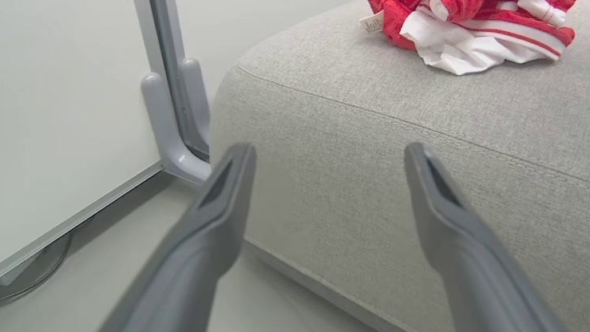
The distance from the camera to point (306, 107) minus the distance to the grey seat @ (550, 131) comes out to 100 mm.
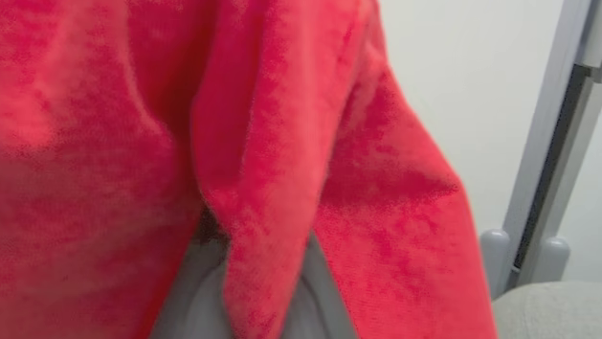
The distance from the camera to point (546, 78) minus the distance to point (566, 285) comes out to 155 mm.
